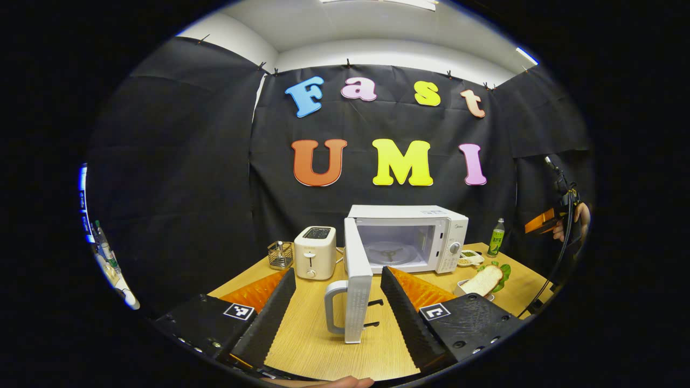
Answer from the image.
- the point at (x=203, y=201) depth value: 60 centimeters.
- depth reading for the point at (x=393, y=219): 47 centimeters.
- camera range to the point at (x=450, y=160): 82 centimeters.
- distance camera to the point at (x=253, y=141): 85 centimeters.
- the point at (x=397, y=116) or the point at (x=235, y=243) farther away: The point at (x=397, y=116).
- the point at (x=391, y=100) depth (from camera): 86 centimeters.
